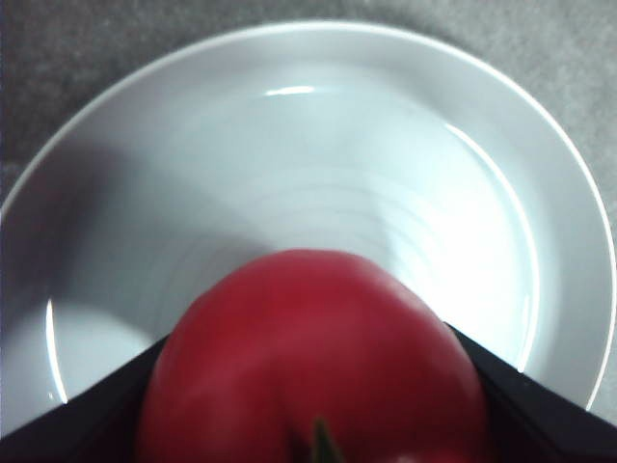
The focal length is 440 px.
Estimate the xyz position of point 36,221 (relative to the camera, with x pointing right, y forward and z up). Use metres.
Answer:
(-0.070, 0.110, 0.003)

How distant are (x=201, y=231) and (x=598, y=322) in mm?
129

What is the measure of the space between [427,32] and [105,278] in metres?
0.115

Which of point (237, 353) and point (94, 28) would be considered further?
point (94, 28)

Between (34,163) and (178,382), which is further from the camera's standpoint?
(34,163)

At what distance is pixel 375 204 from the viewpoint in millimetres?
134

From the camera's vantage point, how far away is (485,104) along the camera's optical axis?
0.119 metres

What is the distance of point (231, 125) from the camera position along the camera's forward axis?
119 mm

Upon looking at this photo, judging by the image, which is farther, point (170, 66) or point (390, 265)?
point (390, 265)

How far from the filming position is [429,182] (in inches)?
5.27

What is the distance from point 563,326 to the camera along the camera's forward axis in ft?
0.487

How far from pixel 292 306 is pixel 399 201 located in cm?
6.5

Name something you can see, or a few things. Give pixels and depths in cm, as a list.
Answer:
- tomato (313, 361): 7.5 cm

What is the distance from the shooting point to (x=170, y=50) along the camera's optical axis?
11.5 cm

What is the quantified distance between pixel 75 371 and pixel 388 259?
0.331ft

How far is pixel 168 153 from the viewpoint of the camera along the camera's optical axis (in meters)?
0.118

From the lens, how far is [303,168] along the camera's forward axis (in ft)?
0.417

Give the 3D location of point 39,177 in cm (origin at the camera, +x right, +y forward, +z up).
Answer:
(-6.5, 10.4, 1.3)
